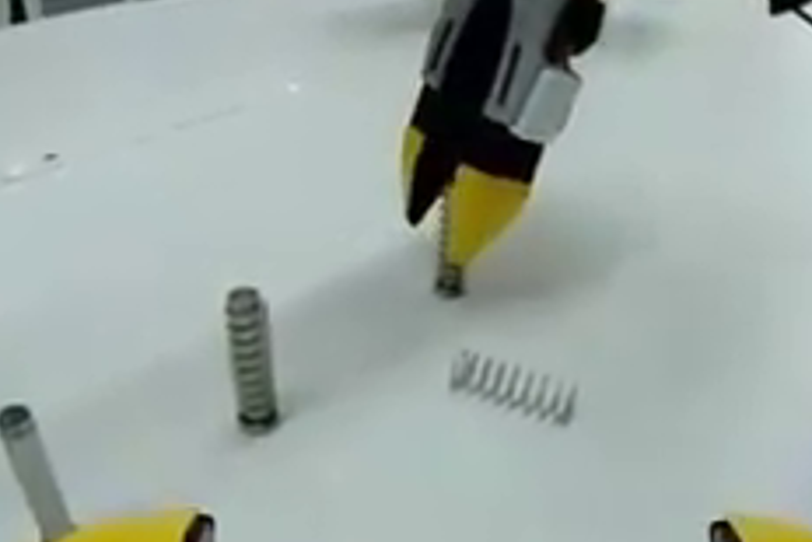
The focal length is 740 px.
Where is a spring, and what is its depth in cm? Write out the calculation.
Location: (519, 389)
Edges: (453, 367), (576, 408)
Apparent size = √((576 - 453)² + (408 - 367)²) = 130 px
True size ≈ 5.3 cm
Depth = focal length · true size / apparent size = 740 · 5.3 / 130 = 30.2 cm
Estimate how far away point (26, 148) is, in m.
0.505
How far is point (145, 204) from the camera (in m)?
0.431
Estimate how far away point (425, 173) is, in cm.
35.6
